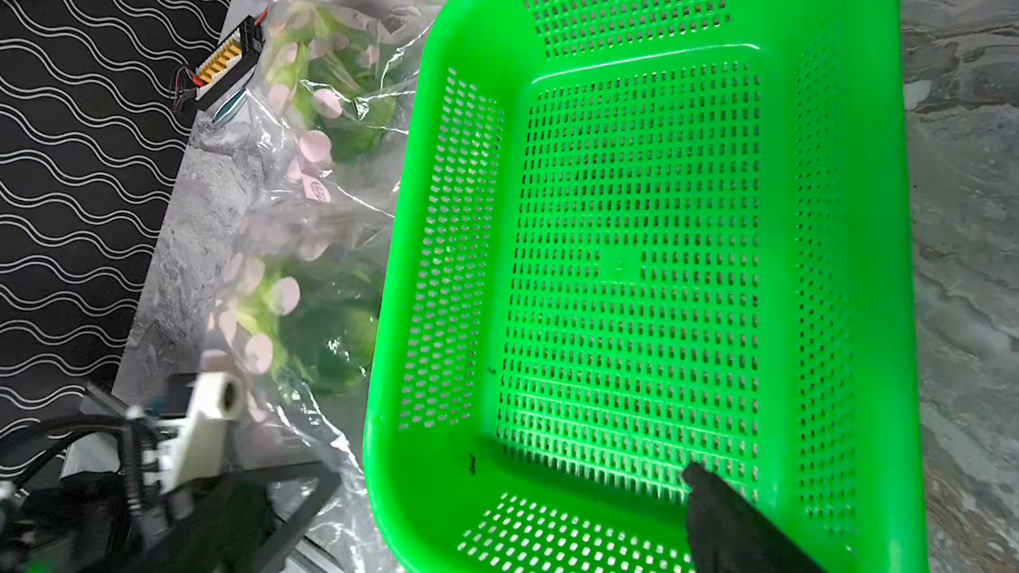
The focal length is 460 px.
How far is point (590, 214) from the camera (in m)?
0.35
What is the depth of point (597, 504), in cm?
30.2
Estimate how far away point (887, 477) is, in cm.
17.1
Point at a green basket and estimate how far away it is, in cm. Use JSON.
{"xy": [648, 299], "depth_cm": 31.6}
